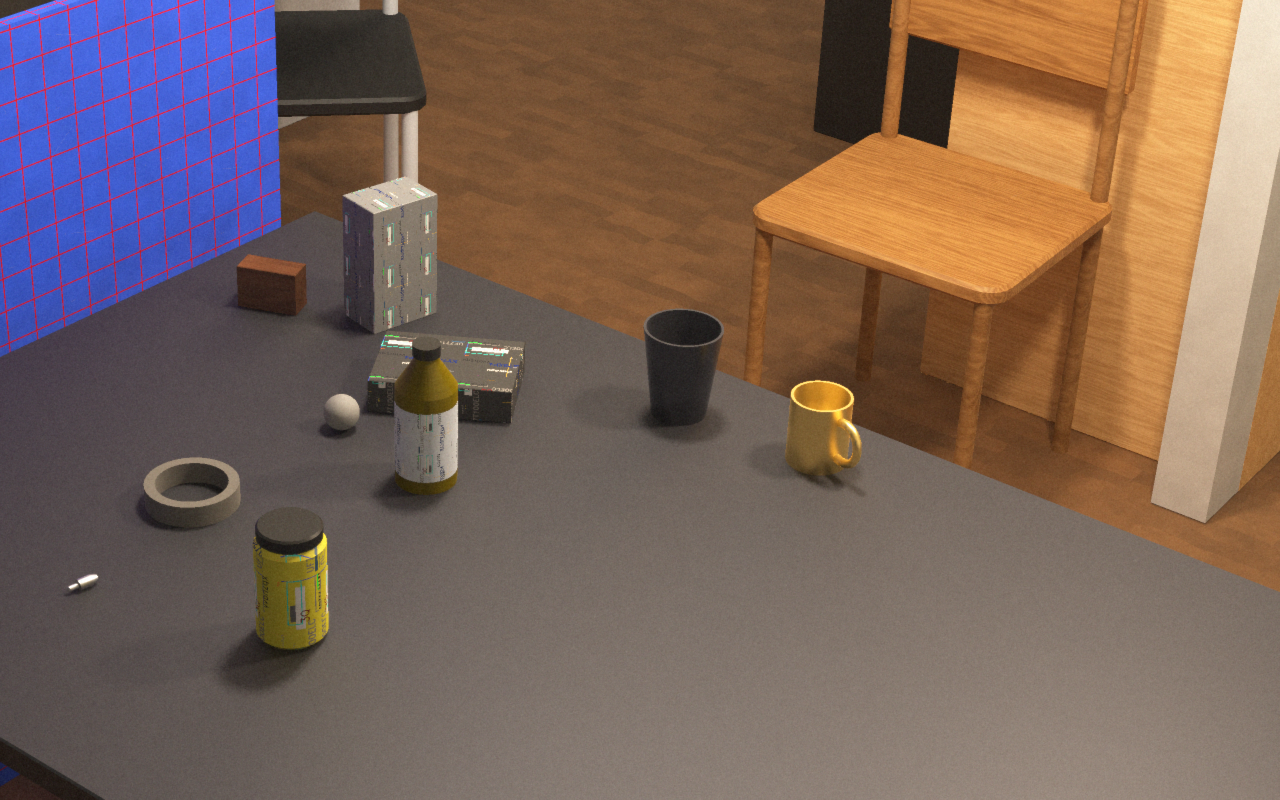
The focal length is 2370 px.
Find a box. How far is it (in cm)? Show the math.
Pixel: (390, 254)
Edges: (389, 181), (391, 327)
Size in pixels = √((391 − 389)² + (327 − 181)²) = 146 px
Physical size ≈ 17.3 cm
Depth = focal length × physical size / size in pixels = 2370 × 17.3 / 146 = 280.8 cm
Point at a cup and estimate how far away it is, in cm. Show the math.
Pixel: (681, 363)
Edges: (684, 309), (684, 425)
Size in pixels = 425 − 309 = 116 px
Physical size ≈ 13.2 cm
Depth = focal length × physical size / size in pixels = 2370 × 13.2 / 116 = 269.7 cm
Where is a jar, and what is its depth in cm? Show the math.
Pixel: (290, 578)
Edges: (288, 507), (292, 649)
Size in pixels = √((292 − 288)² + (649 − 507)²) = 142 px
Physical size ≈ 13.6 cm
Depth = focal length × physical size / size in pixels = 2370 × 13.6 / 142 = 227.0 cm
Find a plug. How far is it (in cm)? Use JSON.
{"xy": [83, 582], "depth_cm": 232.0}
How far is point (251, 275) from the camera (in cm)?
282.6
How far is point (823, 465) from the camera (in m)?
2.572
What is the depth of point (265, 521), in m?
2.221
